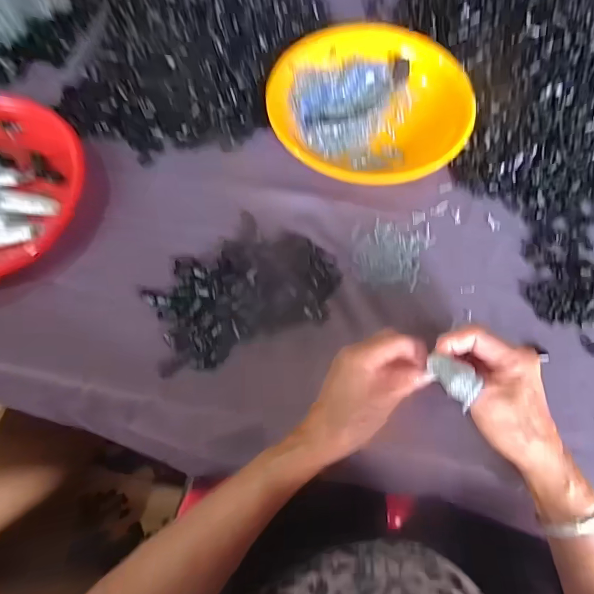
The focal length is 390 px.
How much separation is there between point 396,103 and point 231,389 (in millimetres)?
406

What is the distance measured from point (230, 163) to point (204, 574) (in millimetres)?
417

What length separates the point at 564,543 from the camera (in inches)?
11.01

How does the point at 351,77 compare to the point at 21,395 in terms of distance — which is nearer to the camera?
the point at 21,395

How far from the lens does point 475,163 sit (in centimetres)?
45.4

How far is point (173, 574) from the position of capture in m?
0.287

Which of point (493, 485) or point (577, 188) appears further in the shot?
point (577, 188)

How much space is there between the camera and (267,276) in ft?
1.366

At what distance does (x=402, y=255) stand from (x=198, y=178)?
0.853 feet

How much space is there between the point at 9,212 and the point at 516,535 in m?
0.668

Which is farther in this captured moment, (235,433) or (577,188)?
(577,188)

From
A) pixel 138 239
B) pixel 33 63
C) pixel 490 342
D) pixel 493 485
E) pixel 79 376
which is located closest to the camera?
pixel 490 342

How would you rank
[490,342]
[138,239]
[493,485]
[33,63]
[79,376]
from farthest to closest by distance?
[33,63] > [138,239] > [79,376] > [493,485] > [490,342]

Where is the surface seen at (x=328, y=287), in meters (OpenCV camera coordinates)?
(0.036, -0.010, 0.414)

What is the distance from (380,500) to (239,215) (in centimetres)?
39.8

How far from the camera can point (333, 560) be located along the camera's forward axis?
0.367 meters

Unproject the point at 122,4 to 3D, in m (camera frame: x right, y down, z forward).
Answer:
(-0.241, -0.415, 0.599)

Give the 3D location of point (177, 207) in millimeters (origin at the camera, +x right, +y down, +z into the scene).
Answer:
(-134, -103, 476)

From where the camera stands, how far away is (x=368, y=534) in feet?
1.540

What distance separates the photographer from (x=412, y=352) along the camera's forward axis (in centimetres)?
32.4

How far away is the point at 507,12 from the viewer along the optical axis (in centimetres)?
47.0

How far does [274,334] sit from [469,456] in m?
0.226

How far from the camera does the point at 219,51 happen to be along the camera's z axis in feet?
1.722
